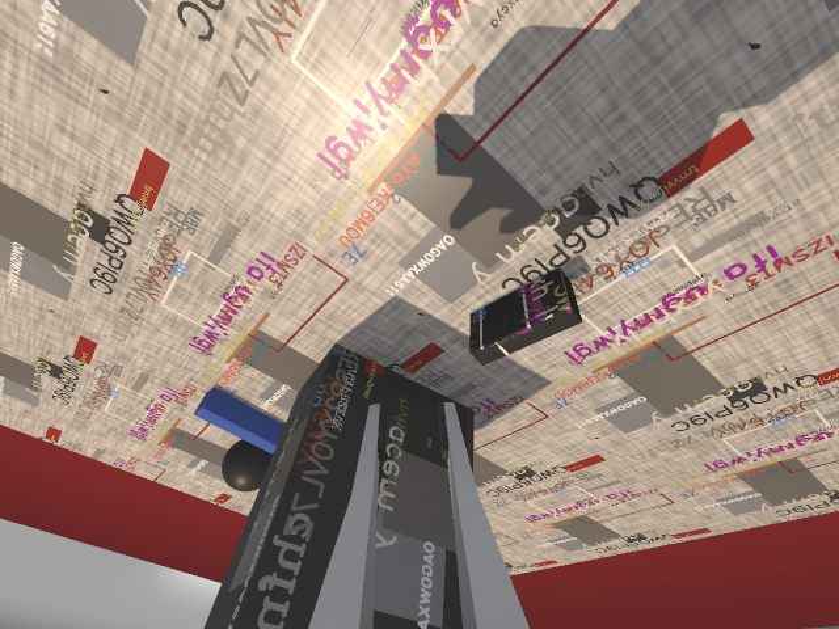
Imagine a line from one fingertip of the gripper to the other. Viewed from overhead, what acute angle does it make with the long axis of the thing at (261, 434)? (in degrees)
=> 46 degrees
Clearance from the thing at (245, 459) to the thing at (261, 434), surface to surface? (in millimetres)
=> 6 mm
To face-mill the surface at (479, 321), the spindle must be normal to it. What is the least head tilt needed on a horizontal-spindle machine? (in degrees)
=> 0 degrees
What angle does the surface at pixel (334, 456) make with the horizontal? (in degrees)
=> 90 degrees
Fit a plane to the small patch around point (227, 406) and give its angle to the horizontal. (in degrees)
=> 90 degrees
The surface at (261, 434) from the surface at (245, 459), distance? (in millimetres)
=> 27 mm
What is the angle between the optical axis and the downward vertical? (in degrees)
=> 43 degrees
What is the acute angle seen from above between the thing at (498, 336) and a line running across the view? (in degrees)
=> 40 degrees
